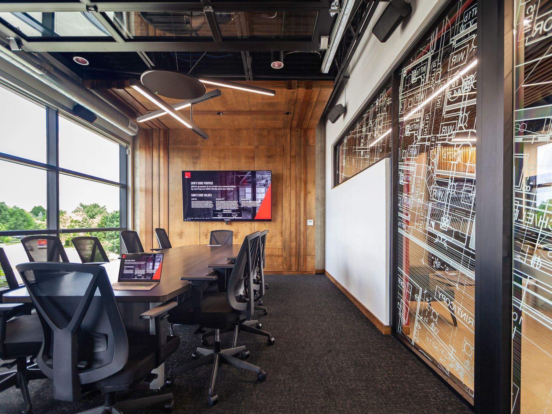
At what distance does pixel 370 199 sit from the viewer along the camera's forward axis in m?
3.20

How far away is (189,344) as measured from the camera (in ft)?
8.59

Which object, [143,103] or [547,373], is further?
[143,103]

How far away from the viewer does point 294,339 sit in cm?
268

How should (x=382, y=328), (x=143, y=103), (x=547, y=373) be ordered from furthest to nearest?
(x=143, y=103) → (x=382, y=328) → (x=547, y=373)

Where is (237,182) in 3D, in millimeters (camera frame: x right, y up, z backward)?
(-969, 614, -6044)

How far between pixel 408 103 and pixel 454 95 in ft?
2.23

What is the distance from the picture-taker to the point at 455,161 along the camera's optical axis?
1815mm

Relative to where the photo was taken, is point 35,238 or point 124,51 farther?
point 124,51

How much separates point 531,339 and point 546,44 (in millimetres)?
1491

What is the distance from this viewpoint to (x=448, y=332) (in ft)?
6.24

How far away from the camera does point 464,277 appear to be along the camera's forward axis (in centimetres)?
172

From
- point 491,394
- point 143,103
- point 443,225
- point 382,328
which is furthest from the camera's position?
point 143,103

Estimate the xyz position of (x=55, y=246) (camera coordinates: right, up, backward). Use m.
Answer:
(-2.64, -0.47, -2.83)

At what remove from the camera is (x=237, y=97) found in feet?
14.4

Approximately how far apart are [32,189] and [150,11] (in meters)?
3.35

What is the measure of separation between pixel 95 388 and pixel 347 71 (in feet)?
16.2

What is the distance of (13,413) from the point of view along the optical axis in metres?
1.62

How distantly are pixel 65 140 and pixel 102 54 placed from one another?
173cm

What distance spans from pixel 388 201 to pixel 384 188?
16cm

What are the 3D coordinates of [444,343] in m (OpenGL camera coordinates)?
(1.33, -1.07, -1.95)

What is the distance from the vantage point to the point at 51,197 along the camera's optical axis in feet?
13.2

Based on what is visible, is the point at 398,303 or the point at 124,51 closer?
the point at 398,303
